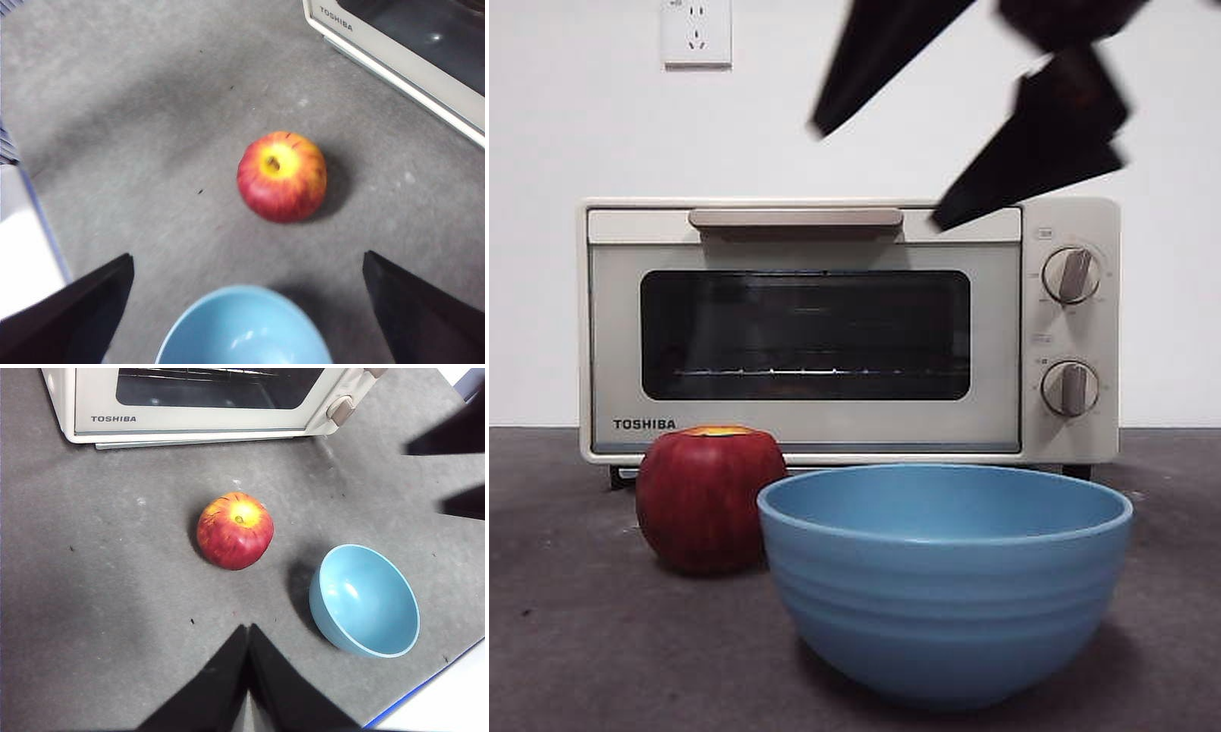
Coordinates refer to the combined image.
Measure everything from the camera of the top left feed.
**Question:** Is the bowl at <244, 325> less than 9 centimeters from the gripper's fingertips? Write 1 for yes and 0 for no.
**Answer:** 0

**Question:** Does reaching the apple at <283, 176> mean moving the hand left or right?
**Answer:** I'm going with right.

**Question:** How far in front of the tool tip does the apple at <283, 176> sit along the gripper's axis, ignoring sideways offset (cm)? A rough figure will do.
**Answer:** Something like 14 centimeters.

